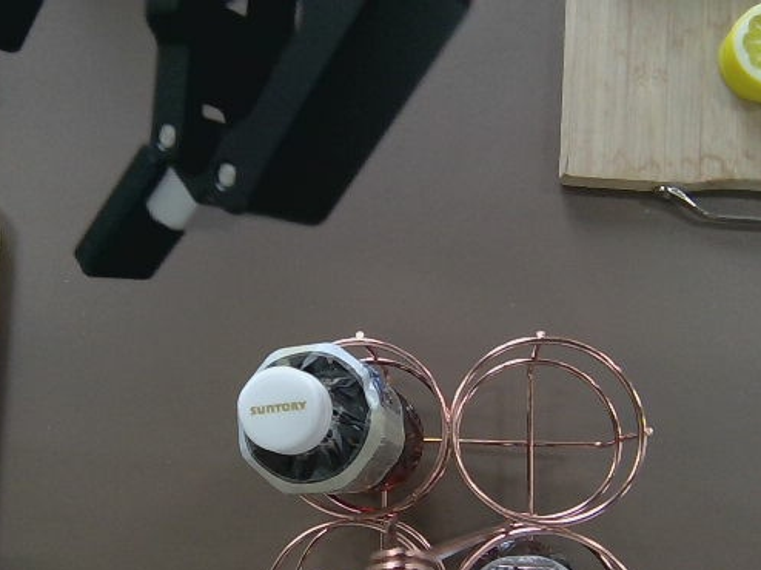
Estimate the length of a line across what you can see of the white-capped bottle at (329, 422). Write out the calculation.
Real size: about 6.3 cm
Opposite edges: (329, 344), (329, 493)
Size in the image = 493 - 344 = 149 px
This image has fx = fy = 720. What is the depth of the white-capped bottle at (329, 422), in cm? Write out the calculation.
Distance from the camera = focal length * real size / size in the image = 720 * 6.3 / 149 = 30.4 cm
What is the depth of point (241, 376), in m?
0.47
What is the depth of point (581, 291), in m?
0.46
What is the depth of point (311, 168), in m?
0.16
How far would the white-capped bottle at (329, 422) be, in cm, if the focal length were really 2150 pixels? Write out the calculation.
Distance from the camera = focal length * real size / size in the image = 2150 * 6.3 / 149 = 90.9 cm
